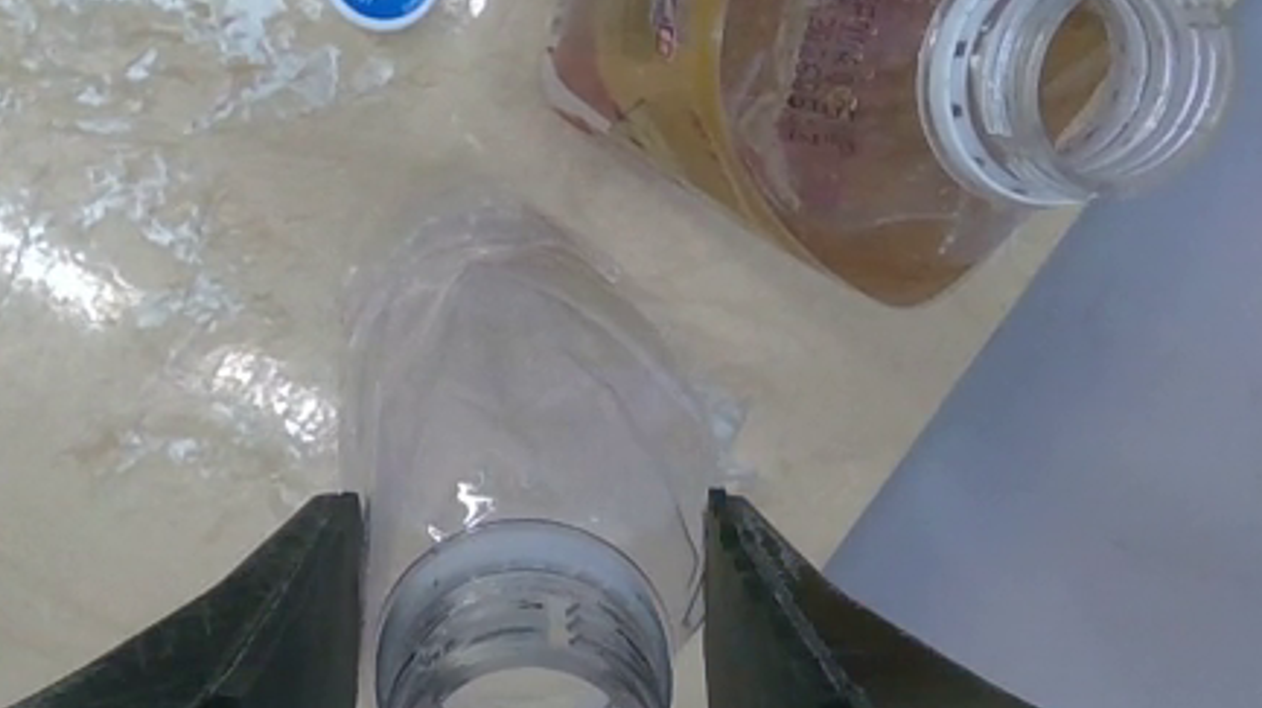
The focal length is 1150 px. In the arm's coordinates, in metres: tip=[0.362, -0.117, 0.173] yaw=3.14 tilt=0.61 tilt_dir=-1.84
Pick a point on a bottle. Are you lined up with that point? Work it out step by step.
Bottle: at (893, 45)
Going straight down, the gripper lands at: (534, 522)
Error right in the picture: about 0.046 m
Error up in the picture: about 0.060 m
Picture right, in the arm's axes = (cos(yaw), sin(yaw)) = (cos(3.14), sin(3.14)) = (-1.000, 0.002)
Picture up, in the arm's axes = (-sin(yaw), cos(yaw)) = (-0.002, -1.000)
Move = error right * picture right + error up * picture up = 0.046 * (-1.000, 0.002) + 0.060 * (-0.002, -1.000) = (-0.046, -0.060) m
Goal = tip + move = (0.362, -0.117) + (-0.046, -0.060) = (0.316, -0.177) m
Length of the move = sqrt((-0.046)^2 + (-0.060)^2) = 0.076 m
Lined up (within 0.02 m)? 0.076 >= 0.02, so no
